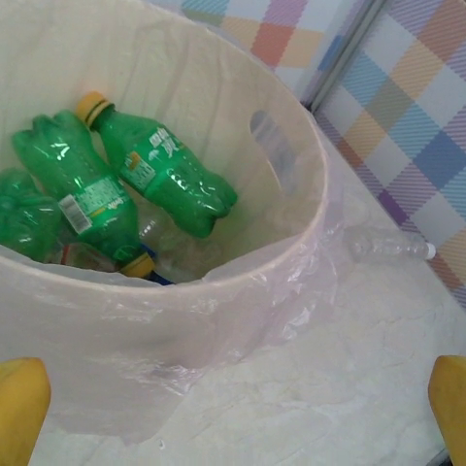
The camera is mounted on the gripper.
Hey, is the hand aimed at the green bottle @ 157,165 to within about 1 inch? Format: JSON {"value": false}
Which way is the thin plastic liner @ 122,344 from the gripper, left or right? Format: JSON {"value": "left"}
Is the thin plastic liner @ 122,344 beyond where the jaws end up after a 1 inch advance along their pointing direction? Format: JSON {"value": true}
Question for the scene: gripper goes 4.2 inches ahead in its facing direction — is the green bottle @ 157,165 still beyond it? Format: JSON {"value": true}
